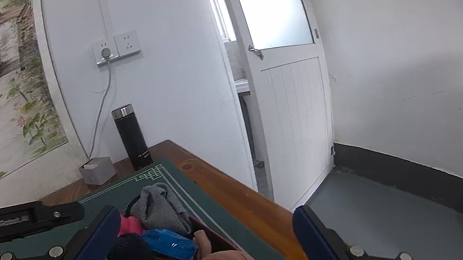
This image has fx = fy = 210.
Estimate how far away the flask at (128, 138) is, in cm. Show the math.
Real span ~ 6.8 cm
Edges: (121, 141), (142, 133)
Apparent span = sqrt((142 - 121)**2 + (141 - 133)**2) = 22 px
Depth = focal length * real span / apparent span = 210 * 6.8 / 22 = 64.9 cm
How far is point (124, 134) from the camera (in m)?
0.59
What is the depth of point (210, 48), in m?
0.80
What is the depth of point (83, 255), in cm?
6.6
